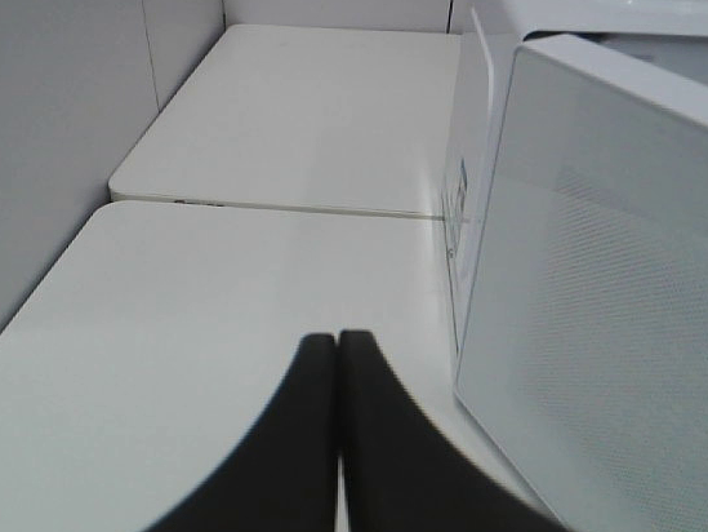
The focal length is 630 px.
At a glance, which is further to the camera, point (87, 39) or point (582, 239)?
point (87, 39)

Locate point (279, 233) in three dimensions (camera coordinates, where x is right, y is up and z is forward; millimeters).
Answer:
(-70, 31, 592)

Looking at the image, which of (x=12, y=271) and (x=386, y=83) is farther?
(x=386, y=83)

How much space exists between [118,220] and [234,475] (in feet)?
1.879

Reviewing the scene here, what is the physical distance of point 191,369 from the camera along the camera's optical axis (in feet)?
1.494

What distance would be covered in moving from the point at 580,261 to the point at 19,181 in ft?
1.364

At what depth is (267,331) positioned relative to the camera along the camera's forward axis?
488 millimetres

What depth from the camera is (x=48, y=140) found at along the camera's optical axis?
522 millimetres

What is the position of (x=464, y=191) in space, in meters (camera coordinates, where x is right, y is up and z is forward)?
(0.077, 0.052, 0.444)

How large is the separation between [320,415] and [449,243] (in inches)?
18.14

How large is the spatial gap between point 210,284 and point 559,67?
34.9cm

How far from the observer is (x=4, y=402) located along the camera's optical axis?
429 mm

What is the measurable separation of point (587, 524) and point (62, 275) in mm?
430

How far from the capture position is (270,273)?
54.5cm

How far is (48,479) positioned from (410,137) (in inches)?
20.65

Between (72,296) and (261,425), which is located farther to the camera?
(72,296)

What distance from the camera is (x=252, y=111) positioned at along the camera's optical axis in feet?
2.633

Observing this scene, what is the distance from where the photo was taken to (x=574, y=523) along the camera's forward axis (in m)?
0.361

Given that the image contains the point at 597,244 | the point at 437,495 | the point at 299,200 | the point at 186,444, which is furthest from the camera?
the point at 299,200

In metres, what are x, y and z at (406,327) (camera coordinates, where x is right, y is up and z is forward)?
(0.041, -0.047, 0.496)

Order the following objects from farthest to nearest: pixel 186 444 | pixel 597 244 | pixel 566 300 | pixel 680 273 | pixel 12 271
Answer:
pixel 12 271 > pixel 186 444 > pixel 566 300 > pixel 597 244 > pixel 680 273

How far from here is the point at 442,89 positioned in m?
0.872

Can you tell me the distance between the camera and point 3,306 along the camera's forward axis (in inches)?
19.08
